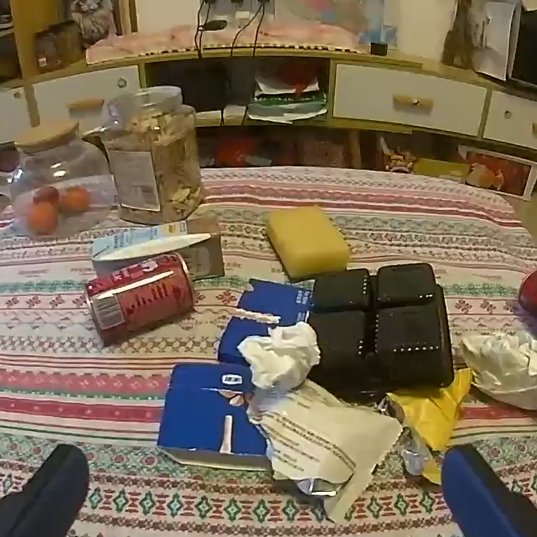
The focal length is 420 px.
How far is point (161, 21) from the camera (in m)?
1.093
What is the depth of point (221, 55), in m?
0.972
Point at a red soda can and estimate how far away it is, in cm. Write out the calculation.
Pixel: (146, 293)
Edge pixels: (92, 315), (189, 278)
Apparent span = sqrt((189 - 92)**2 + (315 - 278)**2) = 104 px
Actual span ~ 8.2 cm
Depth = focal length * actual span / apparent span = 420 * 8.2 / 104 = 33.1 cm
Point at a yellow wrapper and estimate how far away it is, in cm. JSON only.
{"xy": [427, 411], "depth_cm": 27.1}
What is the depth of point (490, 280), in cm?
39.6
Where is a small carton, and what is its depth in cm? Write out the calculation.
Pixel: (196, 238)
Edge pixels: (93, 264), (221, 244)
Apparent span = sqrt((221 - 93)**2 + (264 - 244)**2) = 130 px
Actual span ~ 11.5 cm
Depth = focal length * actual span / apparent span = 420 * 11.5 / 130 = 37.2 cm
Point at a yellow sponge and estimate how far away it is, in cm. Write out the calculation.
Pixel: (306, 241)
Edge pixels: (273, 247), (339, 233)
Apparent span = sqrt((339 - 273)**2 + (247 - 233)**2) = 67 px
Actual span ~ 6.6 cm
Depth = focal length * actual span / apparent span = 420 * 6.6 / 67 = 41.4 cm
